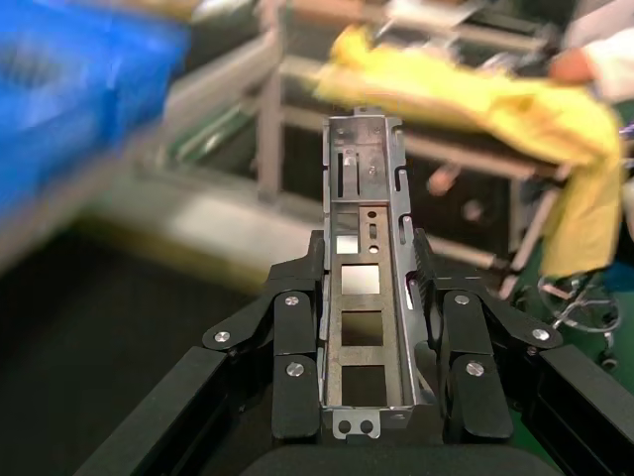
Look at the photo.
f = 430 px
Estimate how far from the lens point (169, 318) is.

approximately 475 millimeters

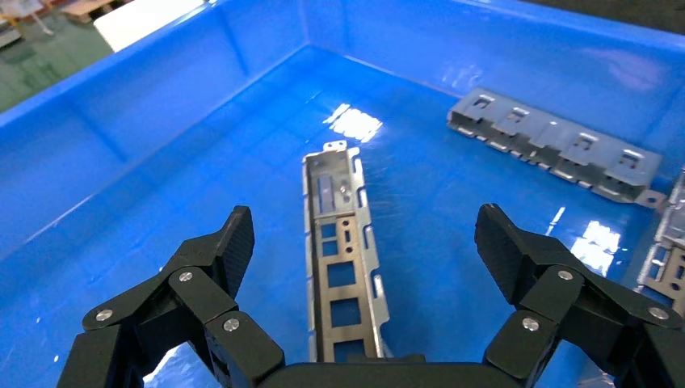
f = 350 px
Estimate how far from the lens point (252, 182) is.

approximately 240 millimeters

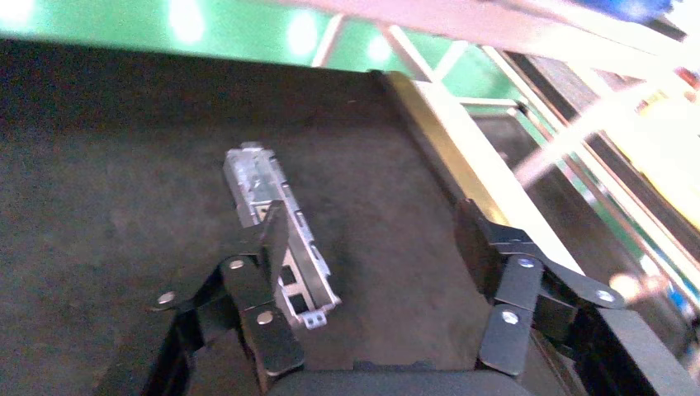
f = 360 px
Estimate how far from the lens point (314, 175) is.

approximately 329 millimeters

